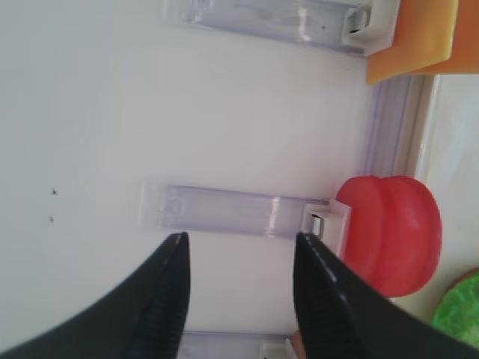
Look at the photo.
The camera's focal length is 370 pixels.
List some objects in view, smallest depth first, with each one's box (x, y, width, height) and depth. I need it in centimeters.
1. orange block: [367, 0, 92, 84], 20.9 cm
2. red plastic toy: [337, 176, 105, 121], 21.6 cm
3. white plastic clip: [342, 0, 58, 56], 24.6 cm
4. white plastic clip: [302, 199, 50, 60], 25.3 cm
5. clear plastic strip: [141, 181, 188, 58], 27.7 cm
6. clear plastic strip: [165, 0, 198, 54], 28.0 cm
7. green round object: [432, 273, 47, 76], 29.8 cm

